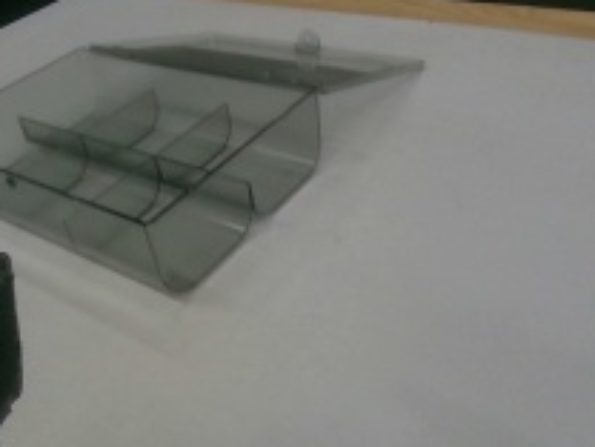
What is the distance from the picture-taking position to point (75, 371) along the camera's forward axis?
240mm

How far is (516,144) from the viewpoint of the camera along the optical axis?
33.1 centimetres

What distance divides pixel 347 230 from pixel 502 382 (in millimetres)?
102

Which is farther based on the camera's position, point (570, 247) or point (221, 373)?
point (570, 247)

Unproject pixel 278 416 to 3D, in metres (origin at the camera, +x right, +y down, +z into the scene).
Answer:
(-0.007, 0.067, 0.214)

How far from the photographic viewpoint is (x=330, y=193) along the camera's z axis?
31.5 cm

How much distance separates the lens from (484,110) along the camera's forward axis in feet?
1.185

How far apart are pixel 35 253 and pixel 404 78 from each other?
0.248 m

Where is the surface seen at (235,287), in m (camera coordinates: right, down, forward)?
(-0.027, 0.028, 0.268)

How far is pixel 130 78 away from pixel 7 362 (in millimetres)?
335

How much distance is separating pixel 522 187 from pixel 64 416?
0.739 feet

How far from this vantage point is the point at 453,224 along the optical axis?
28.6 centimetres

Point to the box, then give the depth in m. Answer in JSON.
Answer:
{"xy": [204, 236], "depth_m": 0.265}

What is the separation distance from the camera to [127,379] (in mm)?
234

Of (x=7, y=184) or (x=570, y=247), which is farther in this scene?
(x=7, y=184)

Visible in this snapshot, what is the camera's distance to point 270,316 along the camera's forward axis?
0.252 meters

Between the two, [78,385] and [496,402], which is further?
[78,385]

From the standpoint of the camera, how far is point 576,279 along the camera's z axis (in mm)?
251
